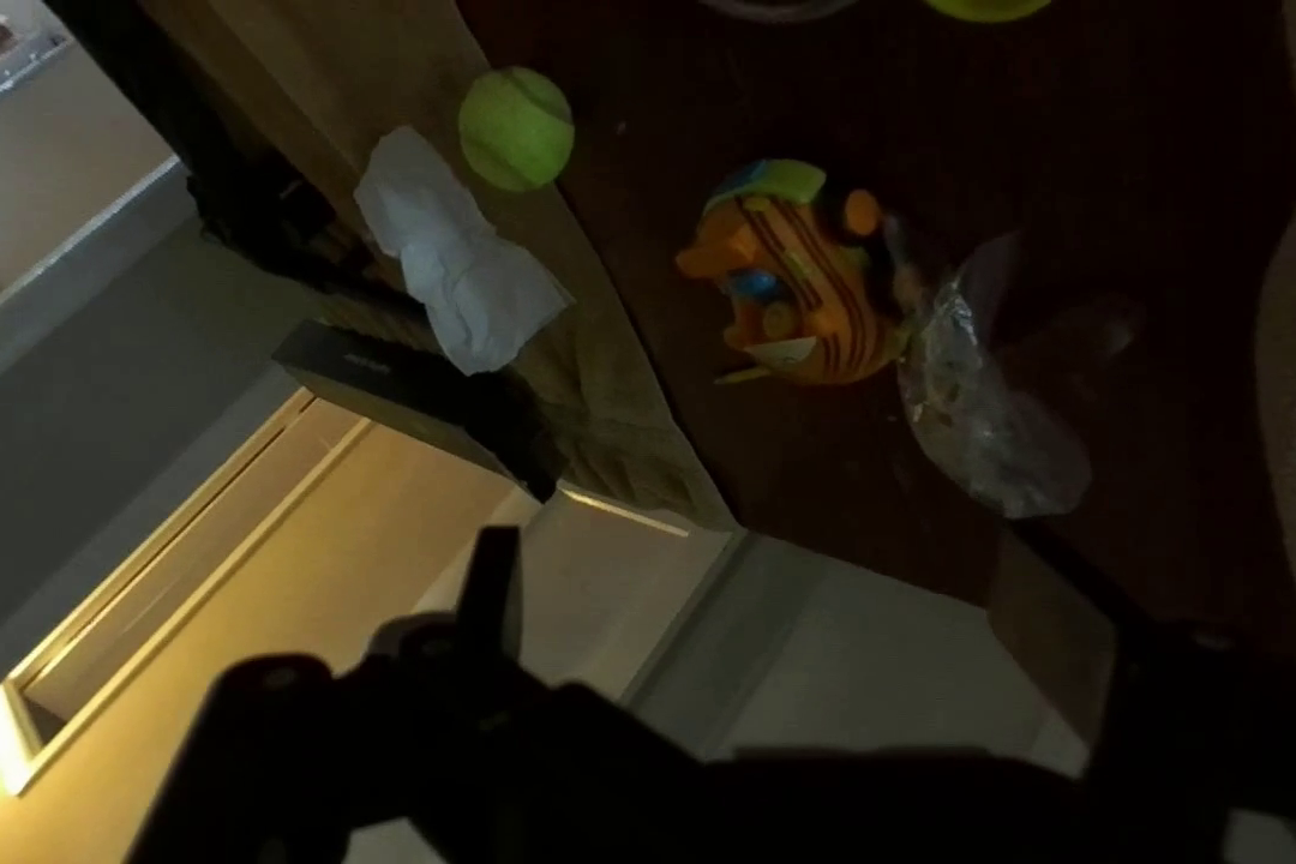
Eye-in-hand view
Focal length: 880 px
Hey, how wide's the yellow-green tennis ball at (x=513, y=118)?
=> 5.9 centimetres.
